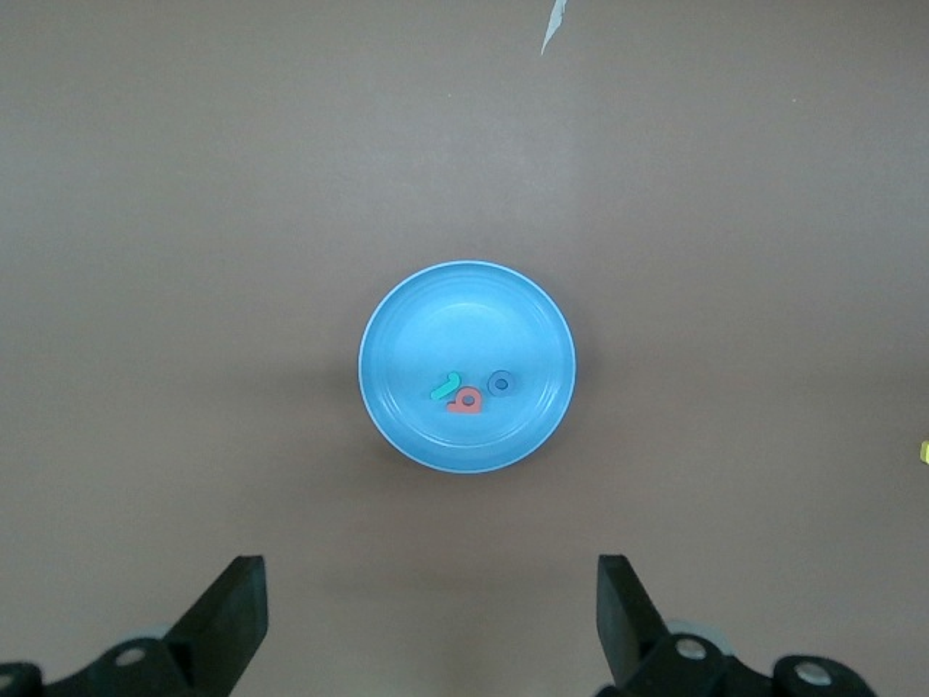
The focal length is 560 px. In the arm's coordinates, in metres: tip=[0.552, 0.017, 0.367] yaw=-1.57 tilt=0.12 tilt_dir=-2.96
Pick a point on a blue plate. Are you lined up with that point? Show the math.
Blue plate: at (466, 356)
Going straight down, the gripper lands at: (449, 340)
Gap right in the image ~ 0.016 m
Gap up in the image ~ -0.015 m
Image right, in the arm's axes = (cos(yaw), sin(yaw)) = (cos(-1.57), sin(-1.57)) = (0.001, -1.000)
Image up, in the arm's axes = (-sin(yaw), cos(yaw)) = (1.000, 0.001)
Move = gap right * image right + gap up * image up = 0.016 * (0.001, -1.000) + (-0.015) * (1.000, 0.001) = (-0.015, -0.016) m
New position = tip + move = (0.552, 0.017) + (-0.015, -0.016) = (0.537, 0.001) m
Length of the move = sqrt((-0.015)**2 + (-0.016)**2) = 0.022 m
Lined up (within 0.02 m)? 0.022 >= 0.02, so no
